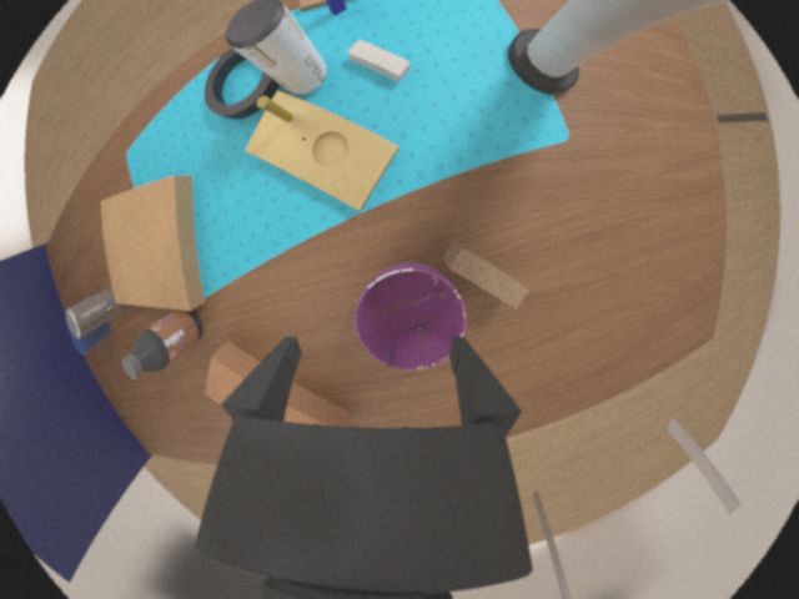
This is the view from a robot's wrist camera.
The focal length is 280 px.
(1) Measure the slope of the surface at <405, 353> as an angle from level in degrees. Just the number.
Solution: 84
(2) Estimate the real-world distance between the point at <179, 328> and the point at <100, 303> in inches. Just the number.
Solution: 8.2
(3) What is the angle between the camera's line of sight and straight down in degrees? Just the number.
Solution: 20
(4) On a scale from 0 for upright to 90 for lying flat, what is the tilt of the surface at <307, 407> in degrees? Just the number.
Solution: 1
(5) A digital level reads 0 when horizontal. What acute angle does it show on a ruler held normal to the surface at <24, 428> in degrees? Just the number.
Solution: 0
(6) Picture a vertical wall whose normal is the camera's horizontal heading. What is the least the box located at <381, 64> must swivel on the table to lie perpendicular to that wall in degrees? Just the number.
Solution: 62
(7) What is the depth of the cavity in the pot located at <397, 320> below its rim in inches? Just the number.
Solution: 2.5
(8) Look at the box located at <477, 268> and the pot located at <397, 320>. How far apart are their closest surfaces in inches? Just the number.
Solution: 0.3
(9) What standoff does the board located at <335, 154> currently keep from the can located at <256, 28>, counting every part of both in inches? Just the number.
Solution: 0.2
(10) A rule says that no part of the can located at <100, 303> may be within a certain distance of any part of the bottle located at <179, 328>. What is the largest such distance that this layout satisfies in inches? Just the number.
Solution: 5.8
